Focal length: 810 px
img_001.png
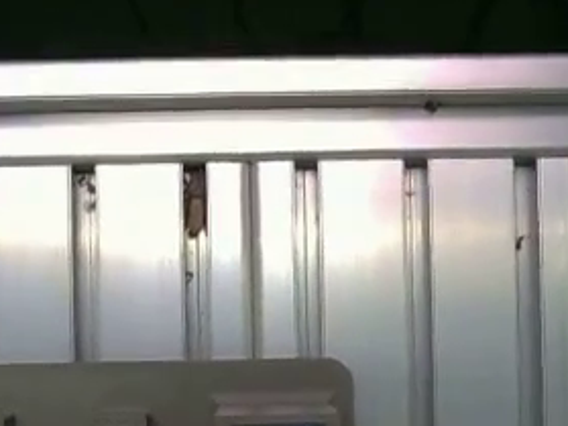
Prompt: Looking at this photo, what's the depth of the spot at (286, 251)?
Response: approximately 29.0 cm

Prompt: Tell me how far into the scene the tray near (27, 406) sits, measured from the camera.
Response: approximately 26.9 cm

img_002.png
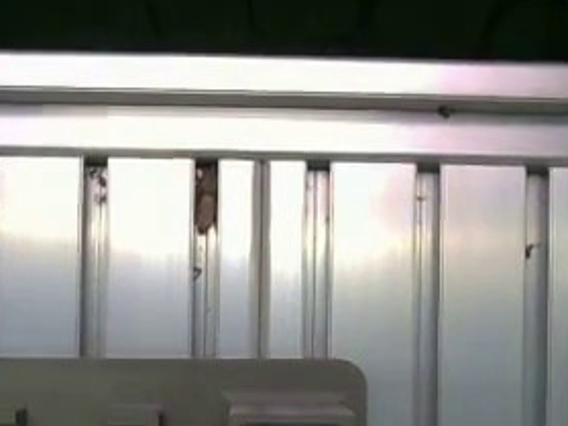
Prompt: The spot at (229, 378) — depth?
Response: approximately 27.4 cm

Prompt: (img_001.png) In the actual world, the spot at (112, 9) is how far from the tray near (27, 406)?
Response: approximately 95.5 cm

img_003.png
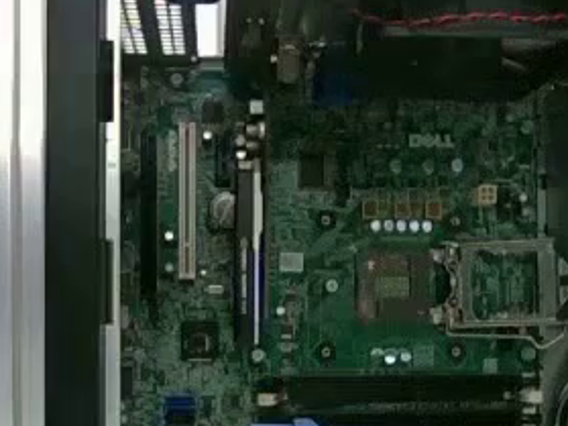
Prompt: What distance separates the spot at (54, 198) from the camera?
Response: approximately 29.8 cm

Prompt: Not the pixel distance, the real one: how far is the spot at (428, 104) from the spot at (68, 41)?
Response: approximately 24.0 cm

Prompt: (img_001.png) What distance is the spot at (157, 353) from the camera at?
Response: approximately 28.2 cm

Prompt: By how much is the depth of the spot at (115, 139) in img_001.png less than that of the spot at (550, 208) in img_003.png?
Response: 18.4 cm

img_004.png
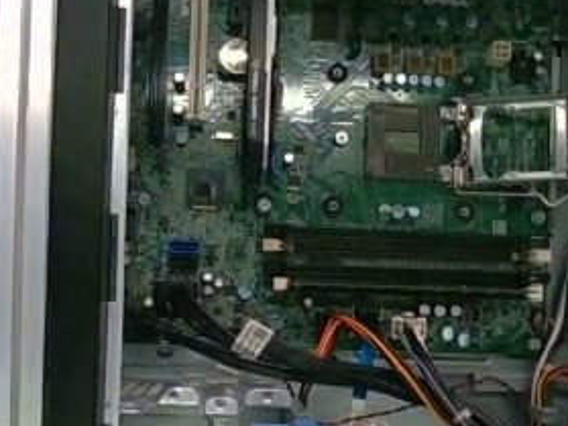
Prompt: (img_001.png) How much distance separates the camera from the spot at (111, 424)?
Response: approximately 26.2 cm

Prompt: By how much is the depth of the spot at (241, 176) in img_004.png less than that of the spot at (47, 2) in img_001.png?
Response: 69.0 cm

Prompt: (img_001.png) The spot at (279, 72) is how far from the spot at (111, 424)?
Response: approximately 13.8 cm

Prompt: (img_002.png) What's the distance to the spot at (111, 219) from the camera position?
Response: approximately 28.9 cm

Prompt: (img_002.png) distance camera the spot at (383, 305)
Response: approximately 28.9 cm

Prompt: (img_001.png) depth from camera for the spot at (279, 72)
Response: approximately 29.8 cm

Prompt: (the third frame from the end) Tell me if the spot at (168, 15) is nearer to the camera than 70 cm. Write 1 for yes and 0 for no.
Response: 0

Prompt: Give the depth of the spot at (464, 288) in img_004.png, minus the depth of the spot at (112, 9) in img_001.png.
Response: -69.2 cm

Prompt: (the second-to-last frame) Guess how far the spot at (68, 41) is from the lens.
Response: approximately 30.6 cm

